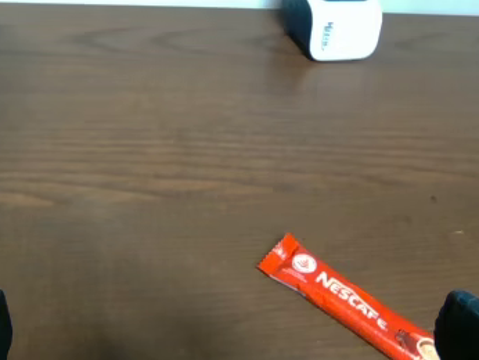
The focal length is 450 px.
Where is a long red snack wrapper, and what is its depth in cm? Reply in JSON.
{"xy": [290, 265], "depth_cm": 28.3}
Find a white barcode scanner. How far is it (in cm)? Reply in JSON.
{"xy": [332, 15], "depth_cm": 48.1}
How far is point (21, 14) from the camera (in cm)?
53.0
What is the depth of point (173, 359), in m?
0.238
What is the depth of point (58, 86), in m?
0.423
